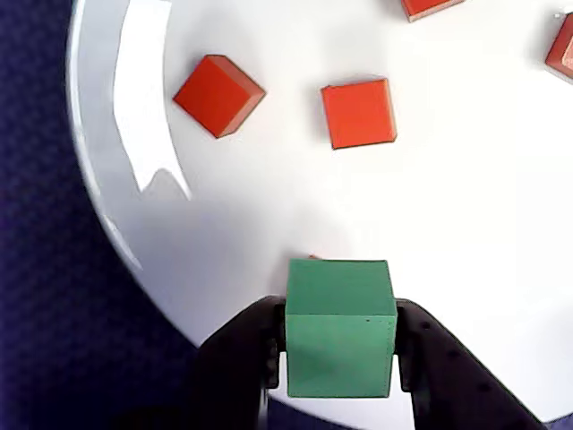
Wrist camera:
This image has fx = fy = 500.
Tell me how far into the scene the surface at (264,190) sits, measured from the camera. Answer in meters. Reply in plain English.
Answer: It's about 0.198 m away.
What's the camera depth reading for the surface at (380,125) in meters? Reply in plain English.
Answer: It's about 0.165 m away.
Seen from the camera, which is farther off, the surface at (423,259) or the surface at (372,133)? Reply in plain English.
Answer: It would be the surface at (423,259).
How far apart are the surface at (195,89) and the surface at (264,190) in real space, point to point in meters? Reply in plain English.
Answer: About 0.052 m apart.
Tell me how far into the scene the surface at (205,30) sits, measured from the camera. Answer in meters. Reply in plain English.
Answer: 0.185 m.
